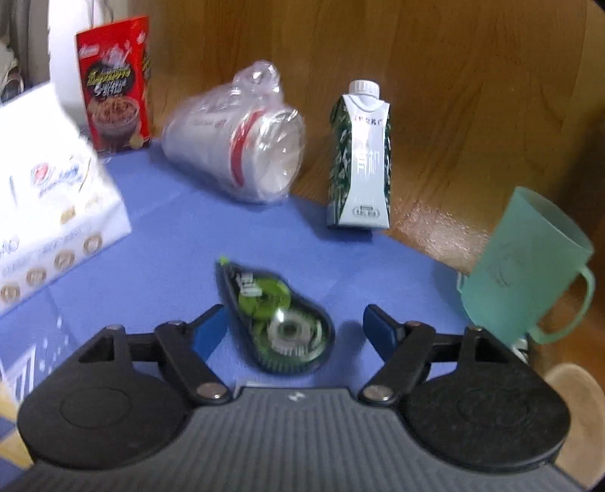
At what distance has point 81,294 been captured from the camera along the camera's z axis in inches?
5.93

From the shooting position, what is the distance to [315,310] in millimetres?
152

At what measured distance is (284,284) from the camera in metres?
0.169

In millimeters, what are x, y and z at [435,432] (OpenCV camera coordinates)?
(27, 37, 40)

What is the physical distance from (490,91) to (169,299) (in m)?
0.307

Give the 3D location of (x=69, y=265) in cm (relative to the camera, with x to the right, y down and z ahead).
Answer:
(-16.7, 1.7, 16.0)

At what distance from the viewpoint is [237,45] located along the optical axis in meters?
0.292

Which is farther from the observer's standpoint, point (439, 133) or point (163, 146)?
point (163, 146)

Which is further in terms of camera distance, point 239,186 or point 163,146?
point 163,146

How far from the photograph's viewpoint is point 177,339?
79 millimetres

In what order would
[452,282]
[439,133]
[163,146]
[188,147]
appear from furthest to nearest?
[163,146] → [188,147] → [439,133] → [452,282]

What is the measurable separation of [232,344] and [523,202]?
20.5 centimetres

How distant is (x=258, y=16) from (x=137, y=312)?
333 millimetres

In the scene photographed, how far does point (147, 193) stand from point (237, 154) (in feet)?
0.333

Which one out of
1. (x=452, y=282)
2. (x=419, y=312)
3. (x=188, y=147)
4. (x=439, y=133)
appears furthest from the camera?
(x=188, y=147)

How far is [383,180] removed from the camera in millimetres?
219

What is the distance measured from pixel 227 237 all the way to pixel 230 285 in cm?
5.8

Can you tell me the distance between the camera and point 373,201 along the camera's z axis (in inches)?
8.55

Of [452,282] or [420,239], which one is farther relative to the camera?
[420,239]

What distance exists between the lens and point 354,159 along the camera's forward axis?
0.707ft

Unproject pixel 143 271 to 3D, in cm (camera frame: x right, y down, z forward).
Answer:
(-10.5, 2.0, 17.7)

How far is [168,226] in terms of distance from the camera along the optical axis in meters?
0.216

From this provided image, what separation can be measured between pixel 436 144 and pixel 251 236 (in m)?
0.197
